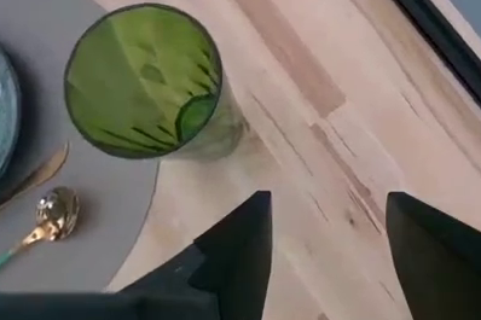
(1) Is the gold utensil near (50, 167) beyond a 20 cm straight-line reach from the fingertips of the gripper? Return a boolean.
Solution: true
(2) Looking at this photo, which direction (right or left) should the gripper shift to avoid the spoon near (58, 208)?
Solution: right
